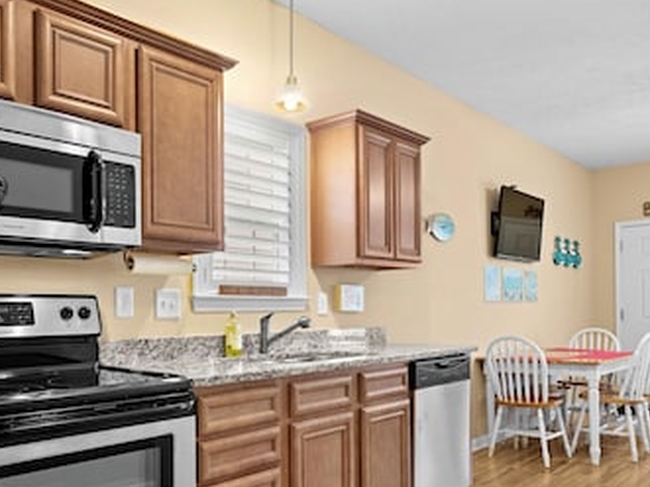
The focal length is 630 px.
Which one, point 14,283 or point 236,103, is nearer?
point 14,283

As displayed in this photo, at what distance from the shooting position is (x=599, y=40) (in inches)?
161

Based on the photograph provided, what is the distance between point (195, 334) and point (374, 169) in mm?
1372

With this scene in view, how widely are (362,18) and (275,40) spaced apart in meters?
0.54

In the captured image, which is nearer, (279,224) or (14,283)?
(14,283)

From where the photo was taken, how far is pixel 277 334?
3051mm

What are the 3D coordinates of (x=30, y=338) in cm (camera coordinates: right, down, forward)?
(-102, 33, 205)

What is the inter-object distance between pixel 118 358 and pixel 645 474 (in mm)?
3564

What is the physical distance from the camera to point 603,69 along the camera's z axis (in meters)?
4.57

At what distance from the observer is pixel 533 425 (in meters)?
5.30

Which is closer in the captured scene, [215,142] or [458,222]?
[215,142]

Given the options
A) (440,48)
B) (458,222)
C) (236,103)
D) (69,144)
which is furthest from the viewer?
(458,222)

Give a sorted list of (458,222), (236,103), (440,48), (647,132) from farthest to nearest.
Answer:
(647,132)
(458,222)
(440,48)
(236,103)

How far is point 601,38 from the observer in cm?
407

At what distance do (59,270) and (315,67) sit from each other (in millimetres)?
1961

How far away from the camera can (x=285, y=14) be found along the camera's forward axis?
11.3 feet

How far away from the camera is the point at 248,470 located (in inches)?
84.1

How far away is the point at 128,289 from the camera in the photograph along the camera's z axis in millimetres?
2468

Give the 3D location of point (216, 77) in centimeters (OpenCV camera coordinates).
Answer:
(-45, -66, 259)

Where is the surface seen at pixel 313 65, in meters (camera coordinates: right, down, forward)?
(-0.08, -0.97, 3.61)

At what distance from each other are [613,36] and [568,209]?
9.87 ft

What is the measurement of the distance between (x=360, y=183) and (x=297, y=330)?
84 centimetres

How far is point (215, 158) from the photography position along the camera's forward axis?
99.5 inches
